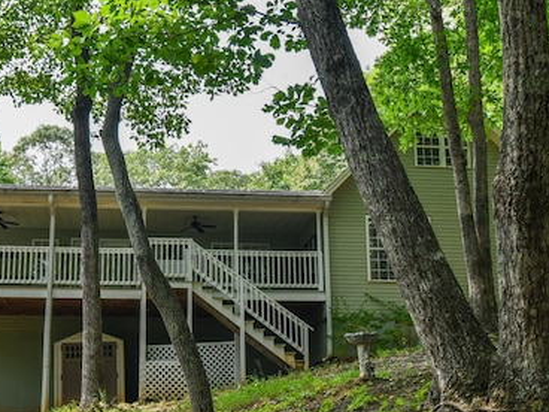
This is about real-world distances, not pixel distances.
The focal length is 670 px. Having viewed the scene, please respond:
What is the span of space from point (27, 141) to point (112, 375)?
25250 mm

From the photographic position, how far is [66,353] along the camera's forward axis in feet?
58.7

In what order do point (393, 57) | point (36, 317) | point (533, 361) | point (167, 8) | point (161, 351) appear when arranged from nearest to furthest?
point (533, 361)
point (167, 8)
point (393, 57)
point (161, 351)
point (36, 317)

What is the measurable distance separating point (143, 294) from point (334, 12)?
1065 cm

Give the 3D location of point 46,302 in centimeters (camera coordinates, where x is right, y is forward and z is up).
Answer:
(-534, 1532, -225)

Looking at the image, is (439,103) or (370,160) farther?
(439,103)

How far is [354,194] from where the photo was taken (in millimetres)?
18635

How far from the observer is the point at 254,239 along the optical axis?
20.3 metres

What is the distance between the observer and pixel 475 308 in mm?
10783

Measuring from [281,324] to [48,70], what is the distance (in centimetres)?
794

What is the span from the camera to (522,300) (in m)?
5.15

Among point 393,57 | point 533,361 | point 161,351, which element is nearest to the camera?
point 533,361

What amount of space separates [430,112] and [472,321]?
25.1ft

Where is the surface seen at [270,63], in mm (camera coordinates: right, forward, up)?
(-44, 6455, 1338)

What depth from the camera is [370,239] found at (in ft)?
60.7

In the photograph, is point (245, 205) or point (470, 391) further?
point (245, 205)

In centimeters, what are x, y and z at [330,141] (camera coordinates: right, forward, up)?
(57, 706, 66)

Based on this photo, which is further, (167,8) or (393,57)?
(393,57)

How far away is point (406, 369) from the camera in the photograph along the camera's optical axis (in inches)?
395

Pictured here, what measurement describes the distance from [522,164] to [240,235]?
15.2 metres

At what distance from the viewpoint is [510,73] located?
536cm

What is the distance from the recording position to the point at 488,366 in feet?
17.2

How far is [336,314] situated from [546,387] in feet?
40.3
